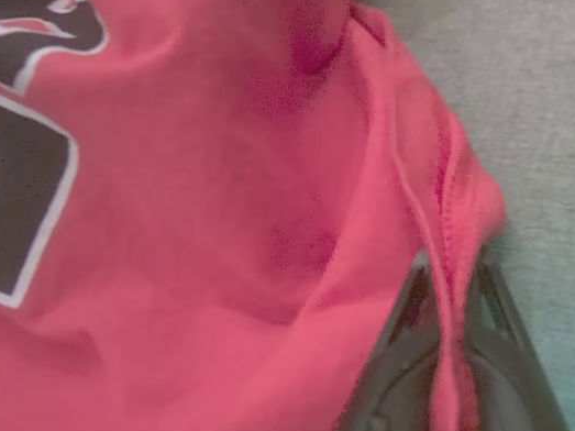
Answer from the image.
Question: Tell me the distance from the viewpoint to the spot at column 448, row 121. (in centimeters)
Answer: 11.1 cm.

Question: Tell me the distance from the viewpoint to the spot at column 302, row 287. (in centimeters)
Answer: 11.4 cm.

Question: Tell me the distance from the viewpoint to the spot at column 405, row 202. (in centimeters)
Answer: 10.1 cm.

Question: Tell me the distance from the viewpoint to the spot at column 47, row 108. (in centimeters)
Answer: 13.1 cm.

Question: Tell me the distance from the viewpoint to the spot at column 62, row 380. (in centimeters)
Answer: 13.4 cm.

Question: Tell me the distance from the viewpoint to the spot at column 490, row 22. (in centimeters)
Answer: 14.3 cm.

